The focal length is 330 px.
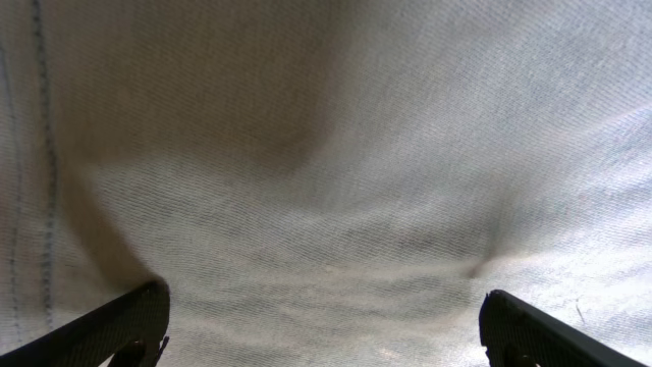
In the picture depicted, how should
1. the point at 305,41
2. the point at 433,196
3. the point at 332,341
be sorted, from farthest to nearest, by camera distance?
the point at 332,341 → the point at 433,196 → the point at 305,41

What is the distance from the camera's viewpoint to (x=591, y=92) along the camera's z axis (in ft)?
0.254

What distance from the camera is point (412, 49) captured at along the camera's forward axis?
0.230 ft

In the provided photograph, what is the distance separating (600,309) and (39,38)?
18.1 centimetres

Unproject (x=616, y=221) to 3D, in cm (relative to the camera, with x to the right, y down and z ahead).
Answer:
(8.7, 1.1, 9.8)

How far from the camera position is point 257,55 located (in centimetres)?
6.8

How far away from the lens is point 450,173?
86mm

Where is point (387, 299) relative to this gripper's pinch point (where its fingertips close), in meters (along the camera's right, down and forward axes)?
(0.021, 0.004, 0.012)

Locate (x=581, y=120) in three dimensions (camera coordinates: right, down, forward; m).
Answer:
(0.063, -0.016, 0.081)

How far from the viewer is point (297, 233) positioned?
92 millimetres

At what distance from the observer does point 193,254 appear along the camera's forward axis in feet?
0.305

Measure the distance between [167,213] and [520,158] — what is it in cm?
9.3

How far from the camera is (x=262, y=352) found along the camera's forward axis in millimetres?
116

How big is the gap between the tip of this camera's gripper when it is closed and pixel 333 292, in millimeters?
9

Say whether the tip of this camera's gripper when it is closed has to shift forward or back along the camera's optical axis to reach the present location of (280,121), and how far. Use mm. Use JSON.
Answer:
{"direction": "back", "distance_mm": 20}

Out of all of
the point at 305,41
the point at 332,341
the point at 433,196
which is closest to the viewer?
the point at 305,41

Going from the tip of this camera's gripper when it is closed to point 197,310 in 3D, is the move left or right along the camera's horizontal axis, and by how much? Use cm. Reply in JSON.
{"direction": "left", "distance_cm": 4.0}

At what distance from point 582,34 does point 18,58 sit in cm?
11.8

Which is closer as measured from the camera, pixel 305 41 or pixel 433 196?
pixel 305 41

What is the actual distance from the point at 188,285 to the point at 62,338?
0.127 ft

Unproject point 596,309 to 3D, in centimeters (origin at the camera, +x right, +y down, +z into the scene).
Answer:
(9.7, 4.5, 11.8)

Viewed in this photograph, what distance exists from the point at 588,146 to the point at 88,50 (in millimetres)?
119

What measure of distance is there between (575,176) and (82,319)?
0.408 ft

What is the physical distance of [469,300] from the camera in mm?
111

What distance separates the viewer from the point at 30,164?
0.078m

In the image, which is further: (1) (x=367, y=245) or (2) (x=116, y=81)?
(1) (x=367, y=245)

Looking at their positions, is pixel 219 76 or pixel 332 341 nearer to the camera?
pixel 219 76
